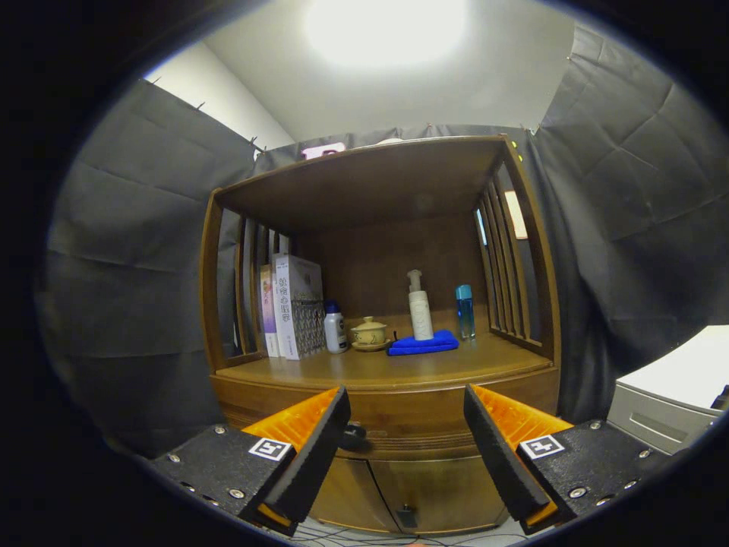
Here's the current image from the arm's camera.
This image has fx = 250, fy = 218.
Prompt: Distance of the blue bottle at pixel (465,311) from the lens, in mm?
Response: 524 millimetres

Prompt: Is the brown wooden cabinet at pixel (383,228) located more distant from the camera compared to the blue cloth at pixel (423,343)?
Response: Yes

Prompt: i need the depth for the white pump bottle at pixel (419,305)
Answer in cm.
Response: 56.0 centimetres

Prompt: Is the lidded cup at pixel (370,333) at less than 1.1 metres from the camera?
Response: Yes

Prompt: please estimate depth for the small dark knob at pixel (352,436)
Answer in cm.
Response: 24.9 centimetres

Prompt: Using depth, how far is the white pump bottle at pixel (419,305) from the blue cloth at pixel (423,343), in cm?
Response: 12.2 centimetres

